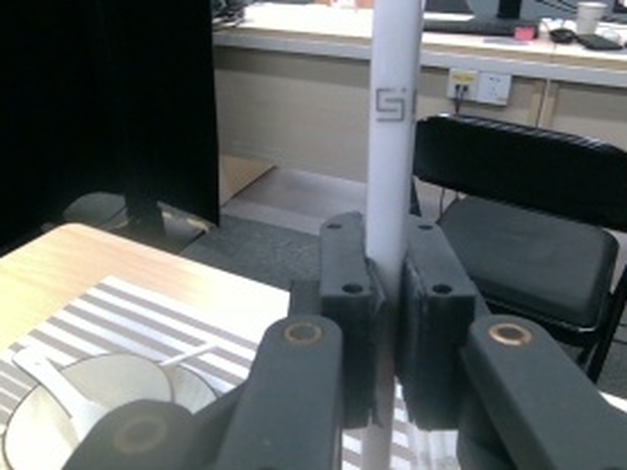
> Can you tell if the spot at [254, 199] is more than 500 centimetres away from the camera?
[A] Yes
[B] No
[B]
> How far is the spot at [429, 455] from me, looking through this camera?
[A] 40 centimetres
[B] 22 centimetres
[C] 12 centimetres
[B]
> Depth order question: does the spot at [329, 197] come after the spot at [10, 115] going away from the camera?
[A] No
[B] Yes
[B]
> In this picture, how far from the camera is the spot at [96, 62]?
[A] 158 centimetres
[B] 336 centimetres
[A]
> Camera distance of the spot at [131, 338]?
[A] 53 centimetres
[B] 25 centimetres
[A]
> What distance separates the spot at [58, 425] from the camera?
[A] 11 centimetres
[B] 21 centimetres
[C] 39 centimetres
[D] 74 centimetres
[C]
